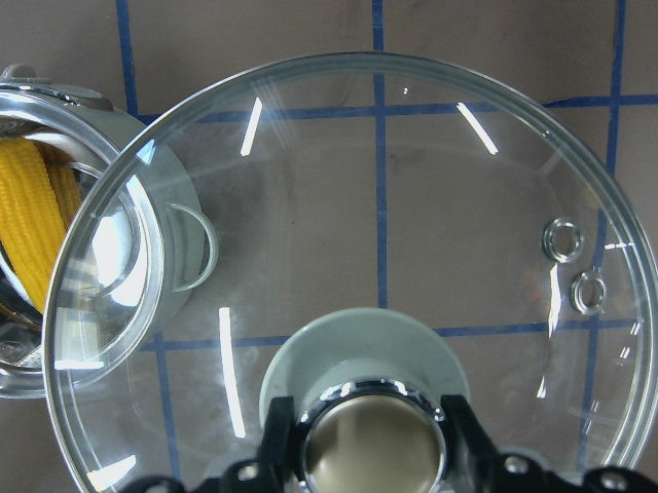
I'm checking: pixel [6, 245] further than 30 centimeters from the camera?
yep
I'm checking: pixel [609, 115] further than 100 centimeters from the camera?
nope
I'm checking: pixel [483, 39] further than 70 centimeters from the camera?
nope
I'm checking: pixel [261, 192] further than 100 centimeters from the camera?
nope
